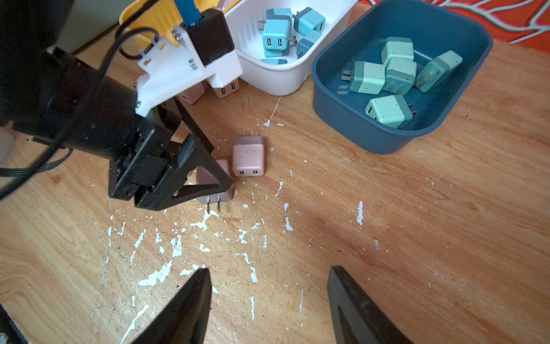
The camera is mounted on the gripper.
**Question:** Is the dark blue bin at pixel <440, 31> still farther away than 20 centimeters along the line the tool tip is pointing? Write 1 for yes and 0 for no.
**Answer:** 1

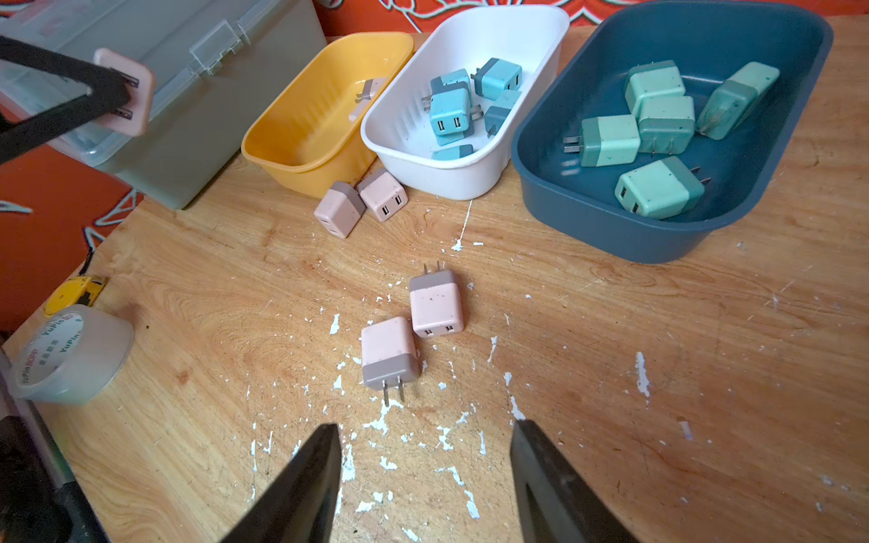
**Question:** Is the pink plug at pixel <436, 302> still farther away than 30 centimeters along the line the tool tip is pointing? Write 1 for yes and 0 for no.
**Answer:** 0

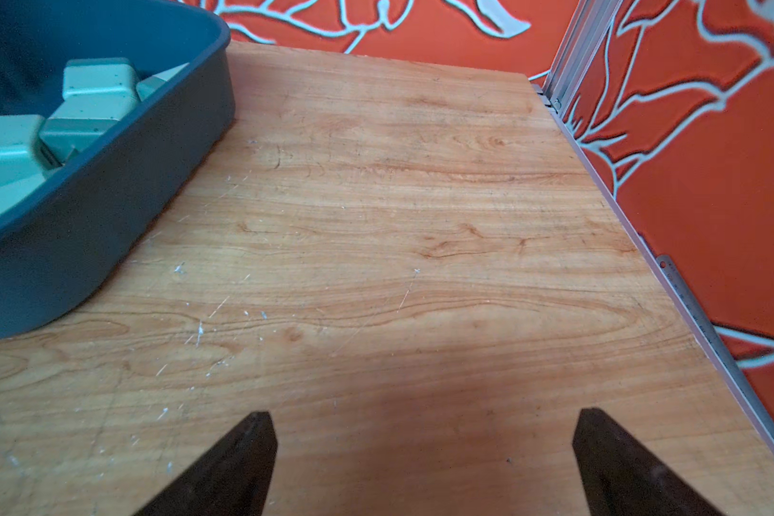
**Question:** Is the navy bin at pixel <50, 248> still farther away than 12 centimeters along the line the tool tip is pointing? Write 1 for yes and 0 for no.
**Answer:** 0

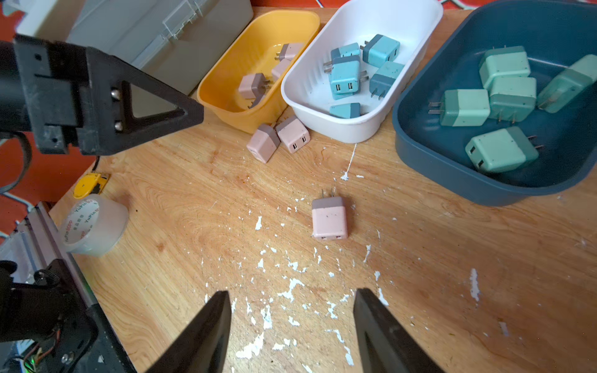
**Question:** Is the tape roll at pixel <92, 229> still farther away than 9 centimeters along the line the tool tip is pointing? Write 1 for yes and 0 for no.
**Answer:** 1

